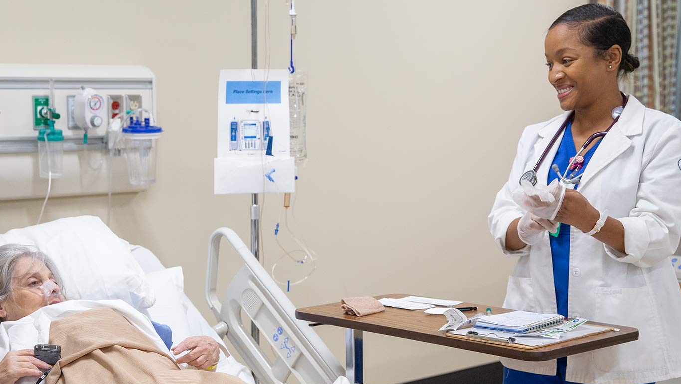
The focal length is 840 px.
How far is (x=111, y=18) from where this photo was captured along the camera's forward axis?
2848mm

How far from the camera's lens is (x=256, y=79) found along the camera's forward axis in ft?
8.72

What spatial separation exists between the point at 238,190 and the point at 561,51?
111 cm

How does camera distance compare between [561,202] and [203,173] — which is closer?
[561,202]

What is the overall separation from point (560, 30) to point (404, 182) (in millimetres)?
1717

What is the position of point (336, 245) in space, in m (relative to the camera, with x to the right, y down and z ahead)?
(-0.02, 0.22, 3.50)

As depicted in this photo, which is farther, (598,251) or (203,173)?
(203,173)

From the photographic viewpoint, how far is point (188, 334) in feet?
8.19

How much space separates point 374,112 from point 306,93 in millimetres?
432

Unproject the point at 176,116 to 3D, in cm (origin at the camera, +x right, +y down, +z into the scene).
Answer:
(-60, -28, 303)

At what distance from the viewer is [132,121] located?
2798 mm

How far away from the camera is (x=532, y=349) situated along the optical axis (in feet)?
5.59

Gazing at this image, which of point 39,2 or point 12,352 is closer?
point 12,352

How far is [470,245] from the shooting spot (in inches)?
157

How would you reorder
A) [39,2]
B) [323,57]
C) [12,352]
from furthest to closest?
[323,57] > [39,2] > [12,352]

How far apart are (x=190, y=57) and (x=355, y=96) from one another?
77cm

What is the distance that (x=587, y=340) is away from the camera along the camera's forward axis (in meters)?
1.77

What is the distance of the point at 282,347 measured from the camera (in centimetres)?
242

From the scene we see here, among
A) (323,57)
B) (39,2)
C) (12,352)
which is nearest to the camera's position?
(12,352)

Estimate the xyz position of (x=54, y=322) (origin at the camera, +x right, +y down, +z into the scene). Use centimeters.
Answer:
(-71, 32, 204)

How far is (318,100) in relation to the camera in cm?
341

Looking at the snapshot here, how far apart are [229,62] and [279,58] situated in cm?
23

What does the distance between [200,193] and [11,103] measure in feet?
2.58
